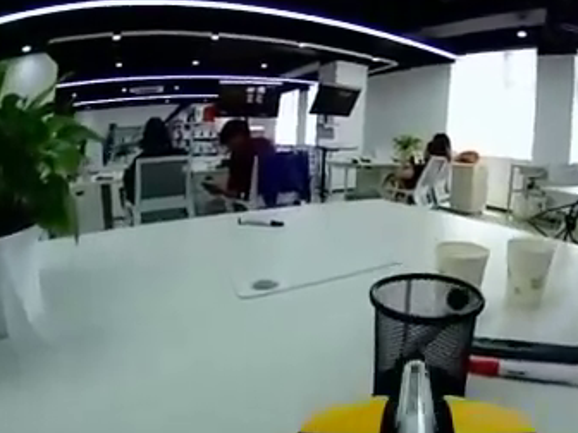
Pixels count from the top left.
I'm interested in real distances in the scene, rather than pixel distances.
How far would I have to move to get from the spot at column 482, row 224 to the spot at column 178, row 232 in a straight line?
0.82 metres.

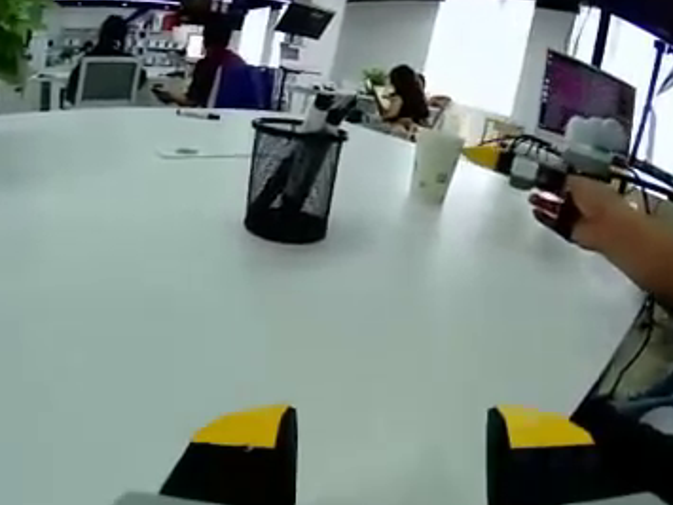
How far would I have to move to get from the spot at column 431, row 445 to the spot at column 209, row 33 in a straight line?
3.00 metres.

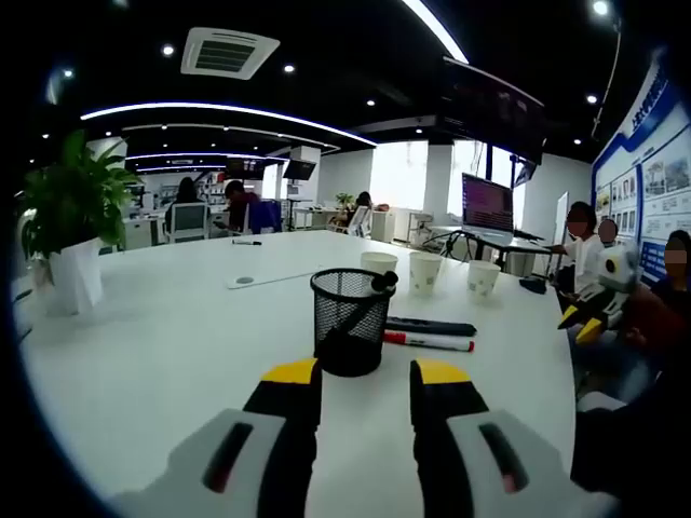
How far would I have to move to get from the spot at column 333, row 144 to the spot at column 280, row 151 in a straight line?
1.63 metres.

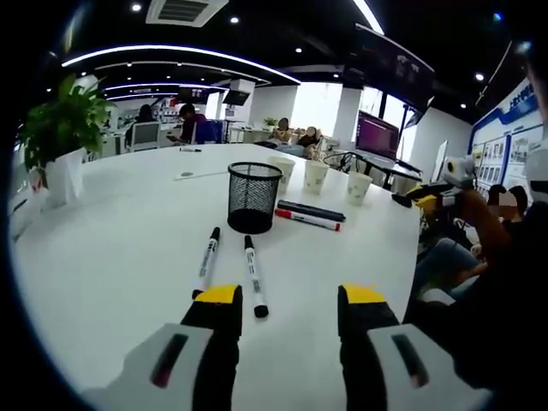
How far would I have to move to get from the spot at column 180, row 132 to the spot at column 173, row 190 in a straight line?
2.71 metres.

